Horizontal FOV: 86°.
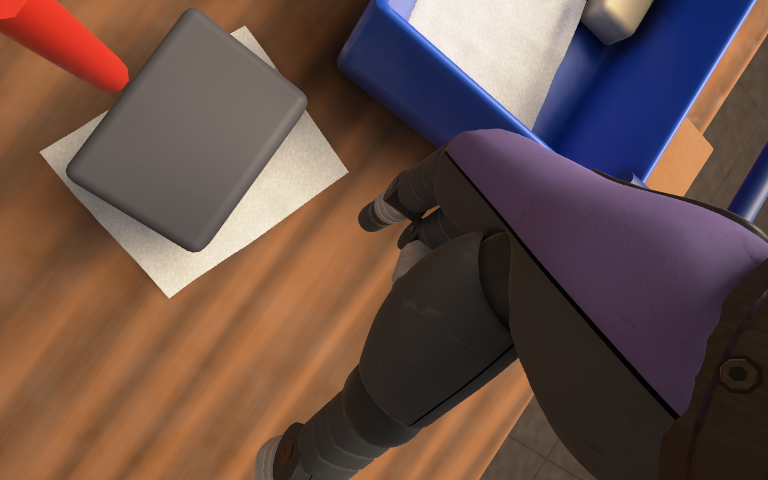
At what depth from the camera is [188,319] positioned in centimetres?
34.0

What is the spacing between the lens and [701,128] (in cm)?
46.7

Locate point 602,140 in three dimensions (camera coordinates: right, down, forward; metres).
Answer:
(0.184, -0.084, 0.350)

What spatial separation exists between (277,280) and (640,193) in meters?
0.32

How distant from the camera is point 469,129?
0.982ft

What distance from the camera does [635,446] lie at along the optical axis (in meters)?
0.05

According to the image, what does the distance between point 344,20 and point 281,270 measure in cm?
21.6

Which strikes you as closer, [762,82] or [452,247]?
[452,247]

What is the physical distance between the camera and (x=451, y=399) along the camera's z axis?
0.09 m

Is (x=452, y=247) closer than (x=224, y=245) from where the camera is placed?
Yes

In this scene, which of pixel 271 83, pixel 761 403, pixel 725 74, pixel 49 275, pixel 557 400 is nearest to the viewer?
pixel 761 403

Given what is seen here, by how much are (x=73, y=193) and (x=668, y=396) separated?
1.215 feet

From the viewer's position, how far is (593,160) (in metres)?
0.34

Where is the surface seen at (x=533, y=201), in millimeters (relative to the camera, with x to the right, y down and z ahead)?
(29, -7, 81)

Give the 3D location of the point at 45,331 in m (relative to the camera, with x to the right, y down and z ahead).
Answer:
(-0.255, 0.069, 0.313)

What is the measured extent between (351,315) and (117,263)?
19.2 centimetres

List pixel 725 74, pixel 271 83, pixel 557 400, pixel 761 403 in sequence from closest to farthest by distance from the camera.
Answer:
pixel 761 403
pixel 557 400
pixel 271 83
pixel 725 74

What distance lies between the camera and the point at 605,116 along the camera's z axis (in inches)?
14.38

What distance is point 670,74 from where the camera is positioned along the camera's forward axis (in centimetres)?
32.5

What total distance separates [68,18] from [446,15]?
0.962ft

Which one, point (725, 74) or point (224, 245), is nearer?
point (224, 245)

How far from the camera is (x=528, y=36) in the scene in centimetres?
38.3

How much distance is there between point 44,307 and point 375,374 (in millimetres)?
333
